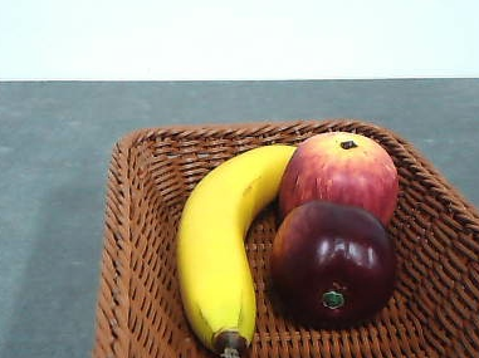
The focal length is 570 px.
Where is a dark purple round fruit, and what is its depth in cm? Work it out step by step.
Pixel: (333, 258)
Opposite edges: (272, 258), (393, 273)
Size in the image = √((393 - 272)² + (273 - 258)²) = 122 px
Actual size ≈ 6.0 cm
Distance from the camera = focal length · actual size / size in the image = 570 · 6.0 / 122 = 28.0 cm
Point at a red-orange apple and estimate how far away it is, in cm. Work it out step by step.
Pixel: (341, 167)
Opposite edges: (284, 173), (397, 180)
Size in the image = √((397 - 284)² + (180 - 173)²) = 113 px
Actual size ≈ 6.6 cm
Distance from the camera = focal length · actual size / size in the image = 570 · 6.6 / 113 = 33.3 cm
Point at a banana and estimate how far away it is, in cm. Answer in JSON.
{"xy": [221, 207], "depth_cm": 32.9}
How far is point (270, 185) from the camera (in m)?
0.372
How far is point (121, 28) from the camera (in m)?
0.678
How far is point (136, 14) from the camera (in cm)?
66.9
